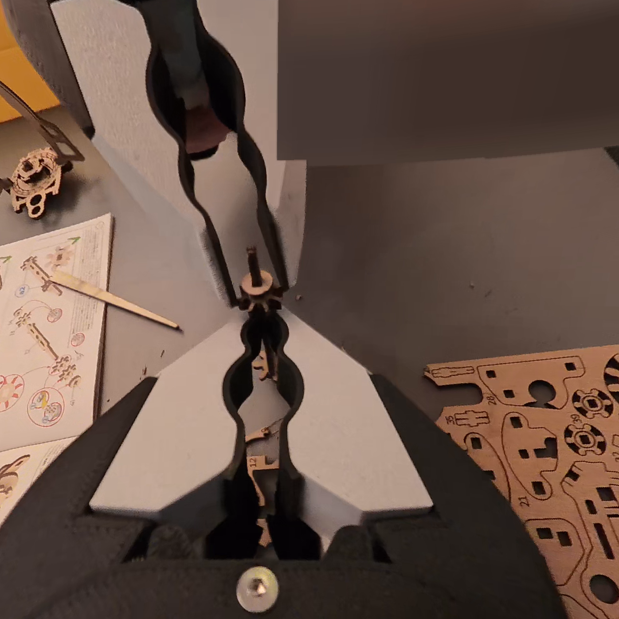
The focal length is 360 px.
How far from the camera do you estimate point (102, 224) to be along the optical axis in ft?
0.777

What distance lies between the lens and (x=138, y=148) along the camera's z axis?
4.15 inches

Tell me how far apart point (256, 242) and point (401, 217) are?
0.274 ft

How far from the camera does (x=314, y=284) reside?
19.6 cm

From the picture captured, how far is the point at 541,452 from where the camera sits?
143mm

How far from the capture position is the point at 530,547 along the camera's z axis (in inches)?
2.34

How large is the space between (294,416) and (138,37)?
0.119 meters

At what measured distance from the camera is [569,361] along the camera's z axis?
0.159 m

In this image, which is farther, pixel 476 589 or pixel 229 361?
pixel 229 361

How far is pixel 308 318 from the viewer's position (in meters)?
0.186

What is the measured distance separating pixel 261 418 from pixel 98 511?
105 mm

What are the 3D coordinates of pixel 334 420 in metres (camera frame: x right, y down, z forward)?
(0.005, 0.026, 0.081)

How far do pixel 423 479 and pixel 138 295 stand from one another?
7.44 inches

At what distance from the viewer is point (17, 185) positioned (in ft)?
0.837

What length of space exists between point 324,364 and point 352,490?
3.9 centimetres

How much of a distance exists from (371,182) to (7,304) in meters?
0.244

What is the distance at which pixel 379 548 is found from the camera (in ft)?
0.189

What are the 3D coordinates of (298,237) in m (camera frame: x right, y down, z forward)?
(-0.004, -0.022, 0.118)

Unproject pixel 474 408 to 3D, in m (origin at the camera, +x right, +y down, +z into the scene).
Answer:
(0.067, 0.042, 0.152)
